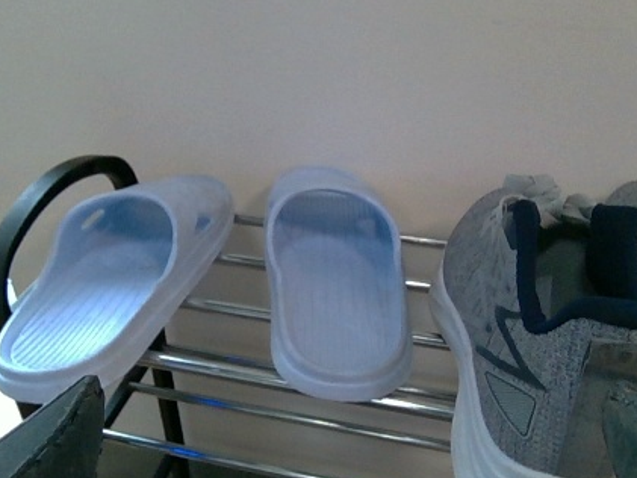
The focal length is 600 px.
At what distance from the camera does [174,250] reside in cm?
35.5

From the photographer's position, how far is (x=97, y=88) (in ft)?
1.698

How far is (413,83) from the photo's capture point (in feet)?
1.517

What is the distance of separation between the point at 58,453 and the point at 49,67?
51.3 cm

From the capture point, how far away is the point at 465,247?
1.207ft

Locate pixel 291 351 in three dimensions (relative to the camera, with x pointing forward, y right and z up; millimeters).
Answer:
(333, -15, -63)

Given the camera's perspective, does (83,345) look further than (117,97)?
No

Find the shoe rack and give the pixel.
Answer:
[274,406]

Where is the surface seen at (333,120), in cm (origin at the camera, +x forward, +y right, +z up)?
(48.9, 1.2, 9.5)

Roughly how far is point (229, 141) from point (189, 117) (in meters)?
0.039

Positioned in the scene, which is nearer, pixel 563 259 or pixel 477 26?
pixel 563 259

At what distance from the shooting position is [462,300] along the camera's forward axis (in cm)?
32.6

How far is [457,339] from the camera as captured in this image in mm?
315

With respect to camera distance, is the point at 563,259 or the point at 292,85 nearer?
the point at 563,259

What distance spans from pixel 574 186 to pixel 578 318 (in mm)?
295

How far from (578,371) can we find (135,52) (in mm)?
425

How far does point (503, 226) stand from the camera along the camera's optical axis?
1.001ft

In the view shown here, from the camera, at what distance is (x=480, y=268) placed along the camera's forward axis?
0.316 meters

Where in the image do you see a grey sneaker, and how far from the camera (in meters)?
[539, 360], 0.225 meters
